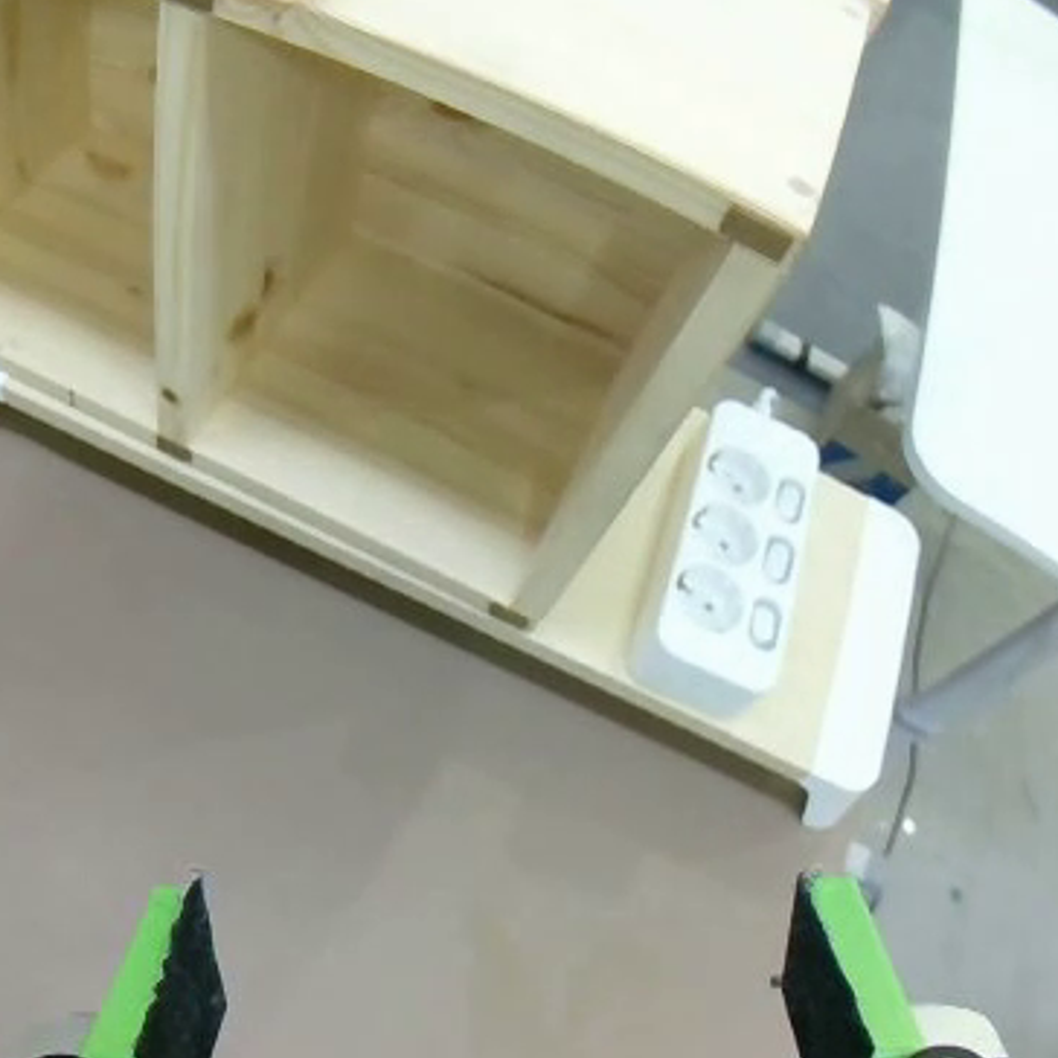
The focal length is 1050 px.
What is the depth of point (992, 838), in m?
1.673
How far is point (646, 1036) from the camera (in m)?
0.510
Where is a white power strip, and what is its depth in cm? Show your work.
Position in the image: (722, 579)
Endpoints: (664, 541), (798, 579)
Size in the image = √((798 − 664)² + (579 − 541)²) = 139 px
Actual size ≈ 7.6 cm
Distance = focal length × actual size / size in the image = 1050 × 7.6 / 139 = 57.4 cm
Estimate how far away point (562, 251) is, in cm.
55.1
